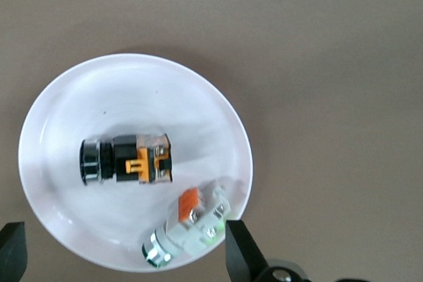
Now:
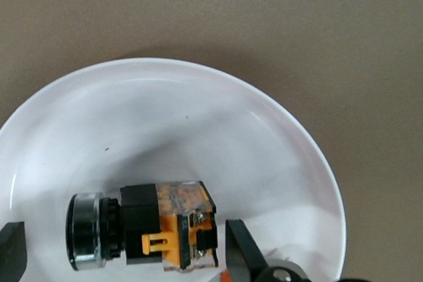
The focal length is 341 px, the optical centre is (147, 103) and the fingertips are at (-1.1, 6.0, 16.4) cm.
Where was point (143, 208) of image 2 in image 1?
[127, 147]
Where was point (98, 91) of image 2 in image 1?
[98, 75]
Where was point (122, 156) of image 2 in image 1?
[115, 117]
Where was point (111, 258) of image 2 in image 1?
[107, 178]
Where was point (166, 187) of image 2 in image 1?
[142, 137]
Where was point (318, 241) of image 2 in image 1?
[240, 173]
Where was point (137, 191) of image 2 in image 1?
[123, 138]
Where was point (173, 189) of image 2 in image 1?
[147, 138]
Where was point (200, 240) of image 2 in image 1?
[161, 165]
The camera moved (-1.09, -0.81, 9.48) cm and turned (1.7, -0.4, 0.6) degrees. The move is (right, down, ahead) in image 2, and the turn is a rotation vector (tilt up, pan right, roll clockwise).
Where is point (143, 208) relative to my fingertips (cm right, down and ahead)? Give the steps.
In image 1: (127, 147)
Lens distortion: small
Corrected for the turn = (127, 147) rotated by (-1.7, 0.4, -0.6) degrees = (130, 158)
Parallax in y = 158 - 208 = -50 px
Pixels from centre = 158 - 103 = 55 px
Depth = (focal length * move down - pixels from centre * move ahead) / parallax = (341 * (-0.81) - 55 * 9.48) / (-50) = (-276.21 - 521.4) / (-50) = -797.61 / (-50) = 16.0 cm
Right of the camera = (x - centre x) * depth / focal length = (143 - 147) * 16.0 / 341 = -0.2 cm
Down from the camera = (y - centre y) * depth / focal length = (208 - 103) * 16.0 / 341 = 4.9 cm
From the fingertips = (right, down, depth) - fingertips = (-0.2, 4.9, 16.0) - (-1.1, 6.0, 16.4) = (0.9, -1.1, -0.4) cm
Between the fingers? maybe
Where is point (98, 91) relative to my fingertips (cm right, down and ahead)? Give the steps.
In image 1: (98, 75)
Lens distortion: small
Corrected for the turn = (98, 75) rotated by (-1.7, 0.4, -0.6) degrees = (100, 86)
Parallax in y = 86 - 91 = -5 px, too small to triangulate
Depth ~ 16.9 cm
Right of the camera = (x - centre x) * depth / focal length = (98 - 147) * 16.9 / 341 = -2.4 cm
Down from the camera = (y - centre y) * depth / focal length = (91 - 103) * 16.9 / 341 = -0.6 cm
From the fingertips = (right, down, depth) - fingertips = (-2.4, -0.6, 16.9) - (-1.1, 6.0, 16.4) = (-1.3, -6.6, 0.5) cm
Between the fingers? no
